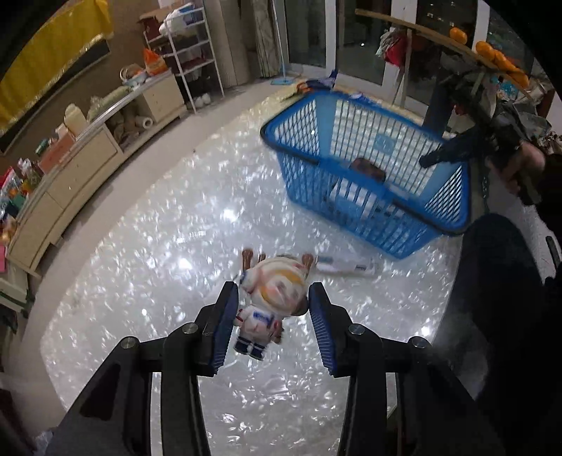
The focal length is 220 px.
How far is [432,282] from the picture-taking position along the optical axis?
0.896 feet

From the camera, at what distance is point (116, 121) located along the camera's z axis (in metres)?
1.125

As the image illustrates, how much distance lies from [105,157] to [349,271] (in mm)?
1605

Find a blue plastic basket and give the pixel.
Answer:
(369, 175)

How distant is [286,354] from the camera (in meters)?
0.253

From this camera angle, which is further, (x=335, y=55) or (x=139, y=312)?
(x=335, y=55)

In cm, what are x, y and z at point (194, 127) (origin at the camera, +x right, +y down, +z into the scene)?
(-59.8, -76.4, 134.2)

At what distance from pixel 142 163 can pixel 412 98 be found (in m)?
2.073

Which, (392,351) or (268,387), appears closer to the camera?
(392,351)

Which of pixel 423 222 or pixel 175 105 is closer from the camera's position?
pixel 423 222

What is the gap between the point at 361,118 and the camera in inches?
12.03

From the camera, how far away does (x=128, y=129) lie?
1.247 metres

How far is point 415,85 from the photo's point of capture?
1.117m

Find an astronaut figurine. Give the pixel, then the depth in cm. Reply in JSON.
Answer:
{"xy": [272, 298], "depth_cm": 10.2}

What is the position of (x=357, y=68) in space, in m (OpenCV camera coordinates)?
(0.683, -1.396, 1.329)

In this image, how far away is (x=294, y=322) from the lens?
0.899ft

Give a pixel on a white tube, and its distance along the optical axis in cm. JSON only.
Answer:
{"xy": [346, 266], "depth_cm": 29.1}

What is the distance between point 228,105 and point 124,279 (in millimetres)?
1573

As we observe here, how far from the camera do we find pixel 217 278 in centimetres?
31.4

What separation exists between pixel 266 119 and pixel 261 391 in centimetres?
58.0
